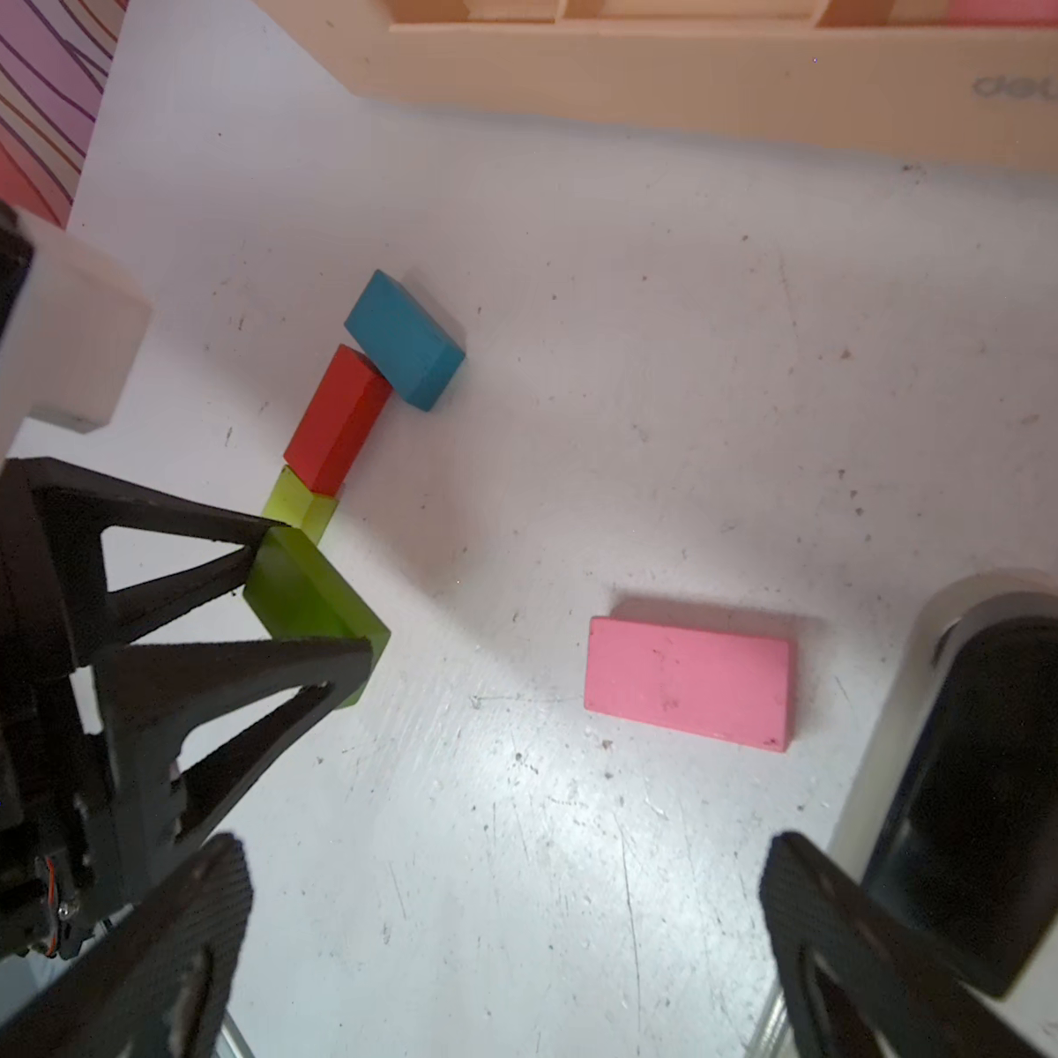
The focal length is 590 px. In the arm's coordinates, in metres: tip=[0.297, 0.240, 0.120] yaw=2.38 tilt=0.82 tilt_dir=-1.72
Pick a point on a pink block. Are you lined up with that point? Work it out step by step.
Pink block: at (688, 682)
Going straight down, the gripper lands at: (698, 758)
Error right in the image ≈ 0.003 m
Error up in the image ≈ 0.022 m
Image right, in the arm's axes = (cos(yaw), sin(yaw)) = (cos(2.38), sin(2.38)) = (-0.724, 0.690)
Image up, in the arm's axes = (-sin(yaw), cos(yaw)) = (-0.690, -0.724)
Move = error right × image right + error up × image up = 0.003 × (-0.724, 0.690) + 0.022 × (-0.690, -0.724) = (-0.017, -0.014) m
Goal = tip + move = (0.297, 0.240) + (-0.017, -0.014) = (0.280, 0.226) m
Length of the move = √((-0.017)² + (-0.014)²) = 0.022 m
Lined up (within 0.02 m)? 0.022 ≥ 0.02, so no
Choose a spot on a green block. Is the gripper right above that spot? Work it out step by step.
Green block: at (309, 596)
Going straight down, the gripper lands at: (698, 758)
Error right in the image ≈ -0.112 m
Error up in the image ≈ 0.047 m
Image right, in the arm's axes = (cos(yaw), sin(yaw)) = (cos(2.38), sin(2.38)) = (-0.724, 0.690)
Image up, in the arm's axes = (-sin(yaw), cos(yaw)) = (-0.690, -0.724)
Move = error right × image right + error up × image up = -0.112 × (-0.724, 0.690) + 0.047 × (-0.690, -0.724) = (0.049, -0.111) m
Goal = tip + move = (0.297, 0.240) + (0.049, -0.111) = (0.346, 0.129) m
Length of the move = √(0.049² + (-0.111)²) = 0.121 m
Lined up (within 0.02 m)? 0.121 ≥ 0.02, so no
